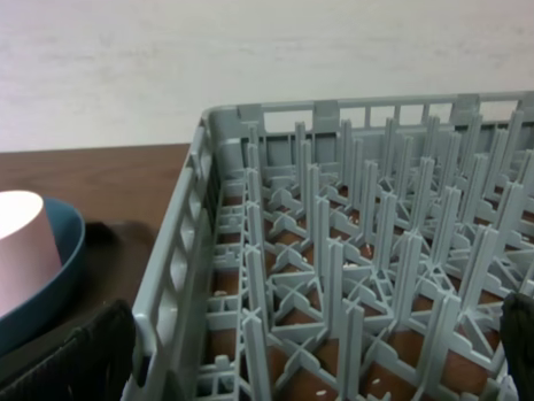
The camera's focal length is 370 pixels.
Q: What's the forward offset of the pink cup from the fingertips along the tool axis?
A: Approx. 0.14 m.
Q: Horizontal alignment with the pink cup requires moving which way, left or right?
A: Going by the photo, left.
